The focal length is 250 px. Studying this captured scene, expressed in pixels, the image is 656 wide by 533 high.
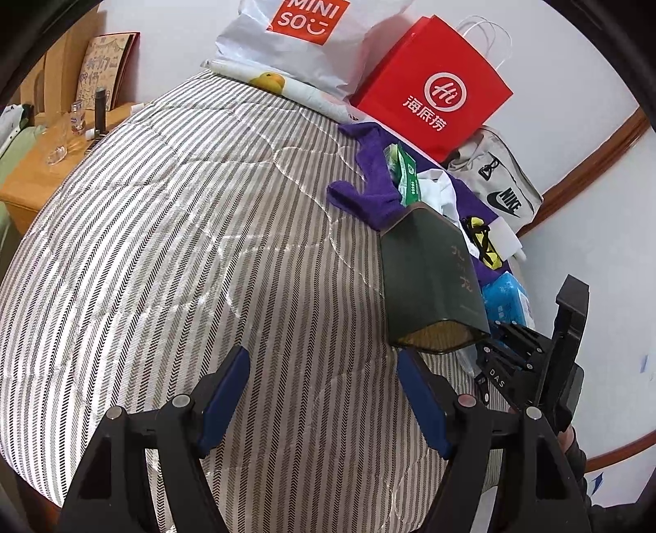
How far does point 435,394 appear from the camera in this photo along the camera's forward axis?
0.078 metres

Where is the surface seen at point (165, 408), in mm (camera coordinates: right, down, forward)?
(-54, 42, 65)

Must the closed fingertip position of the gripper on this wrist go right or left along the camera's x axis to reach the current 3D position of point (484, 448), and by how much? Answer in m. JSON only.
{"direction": "right", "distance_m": 0.046}

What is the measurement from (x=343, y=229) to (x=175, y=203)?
15.1cm

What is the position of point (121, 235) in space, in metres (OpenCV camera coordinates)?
(-0.135, -0.033, 0.126)

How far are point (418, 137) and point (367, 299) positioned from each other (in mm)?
401

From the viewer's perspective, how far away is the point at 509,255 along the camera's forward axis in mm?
362

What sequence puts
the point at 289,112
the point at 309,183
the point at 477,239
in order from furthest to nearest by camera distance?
the point at 477,239 → the point at 289,112 → the point at 309,183

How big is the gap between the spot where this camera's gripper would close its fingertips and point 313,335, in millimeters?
40

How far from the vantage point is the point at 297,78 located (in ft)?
0.934

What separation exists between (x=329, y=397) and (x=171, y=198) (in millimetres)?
184

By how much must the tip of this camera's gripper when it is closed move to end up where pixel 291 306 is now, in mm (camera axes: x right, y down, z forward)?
(-22, -20, 40)

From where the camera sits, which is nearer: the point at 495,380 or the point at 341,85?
the point at 495,380

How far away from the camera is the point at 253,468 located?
0.368 feet

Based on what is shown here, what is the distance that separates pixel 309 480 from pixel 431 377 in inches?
4.17

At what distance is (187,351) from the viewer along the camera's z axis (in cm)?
12.4

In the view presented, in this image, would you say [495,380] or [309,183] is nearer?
[495,380]

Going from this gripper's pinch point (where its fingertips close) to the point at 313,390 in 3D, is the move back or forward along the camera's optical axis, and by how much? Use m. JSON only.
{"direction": "forward", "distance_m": 0.022}

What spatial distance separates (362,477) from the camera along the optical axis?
138 millimetres

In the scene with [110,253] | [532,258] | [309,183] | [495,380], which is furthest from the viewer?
[532,258]

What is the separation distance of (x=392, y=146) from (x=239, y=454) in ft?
1.329

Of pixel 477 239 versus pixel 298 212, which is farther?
pixel 477 239

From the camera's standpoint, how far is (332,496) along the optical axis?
0.402 ft

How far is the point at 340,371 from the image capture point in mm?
168

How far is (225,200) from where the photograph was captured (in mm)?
181

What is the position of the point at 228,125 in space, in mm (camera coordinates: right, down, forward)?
(-105, -175, 223)

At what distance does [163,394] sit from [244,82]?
40.9cm
